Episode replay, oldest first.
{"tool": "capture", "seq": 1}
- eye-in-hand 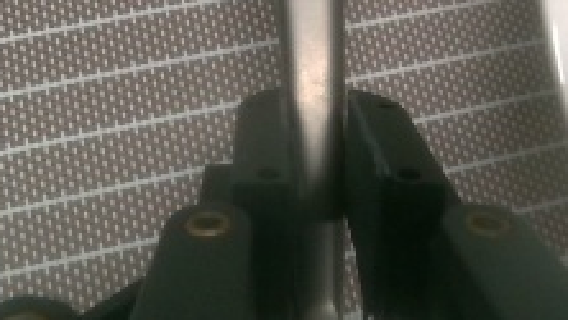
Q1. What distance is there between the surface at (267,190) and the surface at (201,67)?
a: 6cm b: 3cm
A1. a

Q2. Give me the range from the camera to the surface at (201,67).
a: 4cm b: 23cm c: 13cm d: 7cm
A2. c

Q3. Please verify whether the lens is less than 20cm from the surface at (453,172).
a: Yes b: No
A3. a

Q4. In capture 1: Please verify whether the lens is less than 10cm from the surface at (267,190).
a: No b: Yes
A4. b

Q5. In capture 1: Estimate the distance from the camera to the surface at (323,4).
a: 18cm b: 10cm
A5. b

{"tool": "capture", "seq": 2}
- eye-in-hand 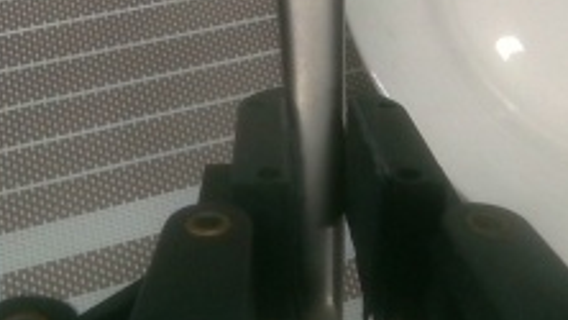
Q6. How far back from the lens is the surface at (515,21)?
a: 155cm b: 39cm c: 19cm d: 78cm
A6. c

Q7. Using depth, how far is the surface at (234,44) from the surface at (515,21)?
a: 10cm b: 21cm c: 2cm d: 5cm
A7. a

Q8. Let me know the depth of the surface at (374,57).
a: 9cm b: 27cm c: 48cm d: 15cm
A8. d

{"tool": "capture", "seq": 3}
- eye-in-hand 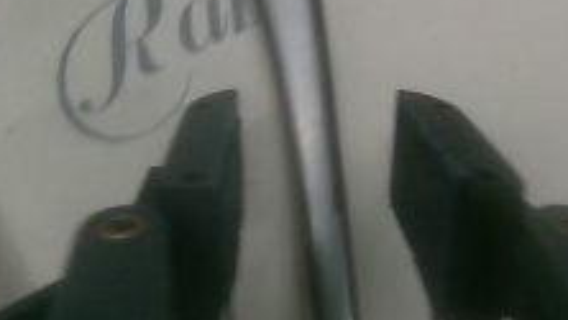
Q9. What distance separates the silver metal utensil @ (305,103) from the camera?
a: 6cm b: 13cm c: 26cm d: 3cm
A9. b

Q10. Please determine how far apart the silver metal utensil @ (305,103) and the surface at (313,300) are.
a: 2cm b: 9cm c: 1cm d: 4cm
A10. d

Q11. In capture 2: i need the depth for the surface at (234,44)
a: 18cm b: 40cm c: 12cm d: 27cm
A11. a

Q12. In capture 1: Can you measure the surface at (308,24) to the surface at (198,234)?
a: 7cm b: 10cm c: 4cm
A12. c

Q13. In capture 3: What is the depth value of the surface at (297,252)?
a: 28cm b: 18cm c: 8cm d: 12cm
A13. d

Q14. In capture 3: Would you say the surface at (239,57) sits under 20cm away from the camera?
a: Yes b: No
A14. a

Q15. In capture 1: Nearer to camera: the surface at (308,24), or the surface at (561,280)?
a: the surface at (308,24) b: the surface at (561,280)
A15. b

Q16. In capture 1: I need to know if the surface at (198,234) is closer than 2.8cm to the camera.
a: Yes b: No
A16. b

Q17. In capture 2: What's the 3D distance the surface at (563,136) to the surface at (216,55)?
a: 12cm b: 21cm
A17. a

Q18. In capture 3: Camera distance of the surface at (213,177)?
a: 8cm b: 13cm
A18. a

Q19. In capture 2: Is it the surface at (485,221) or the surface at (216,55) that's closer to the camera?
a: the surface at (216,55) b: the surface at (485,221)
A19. b

